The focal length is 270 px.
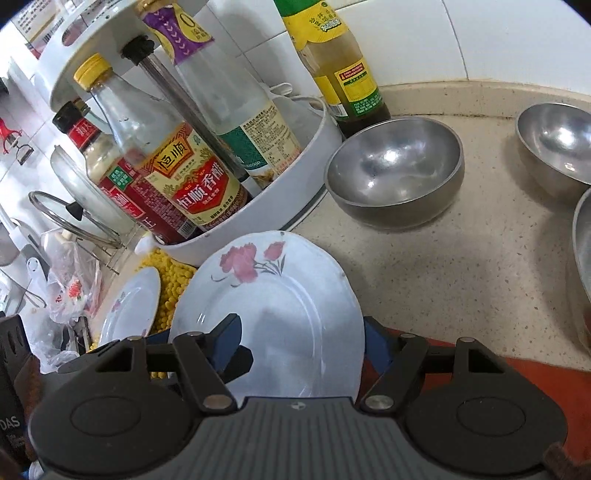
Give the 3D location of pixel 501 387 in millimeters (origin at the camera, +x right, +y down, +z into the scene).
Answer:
(54, 34, 52)

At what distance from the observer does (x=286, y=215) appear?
0.26 metres

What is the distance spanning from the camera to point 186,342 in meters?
0.09

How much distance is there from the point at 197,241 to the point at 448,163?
0.760 ft

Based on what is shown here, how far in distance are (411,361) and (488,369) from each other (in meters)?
0.03

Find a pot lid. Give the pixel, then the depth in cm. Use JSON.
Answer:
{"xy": [70, 225], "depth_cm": 36.2}

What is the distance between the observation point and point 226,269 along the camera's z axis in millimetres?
193

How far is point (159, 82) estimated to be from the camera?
249mm

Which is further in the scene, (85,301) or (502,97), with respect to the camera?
(85,301)

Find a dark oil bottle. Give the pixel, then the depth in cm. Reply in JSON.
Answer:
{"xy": [336, 70], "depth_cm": 24.0}

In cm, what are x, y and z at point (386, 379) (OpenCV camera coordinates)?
(2.4, 3.3, 6.6)

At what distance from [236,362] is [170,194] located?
158 mm

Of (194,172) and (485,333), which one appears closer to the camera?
(485,333)

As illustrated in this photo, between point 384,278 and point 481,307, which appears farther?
point 384,278

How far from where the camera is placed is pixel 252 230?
256 millimetres

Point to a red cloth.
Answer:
(554, 384)

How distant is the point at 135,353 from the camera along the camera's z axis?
0.240ft

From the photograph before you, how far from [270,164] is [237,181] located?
4.0 cm

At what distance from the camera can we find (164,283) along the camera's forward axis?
312mm

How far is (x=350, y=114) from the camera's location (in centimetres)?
28.2
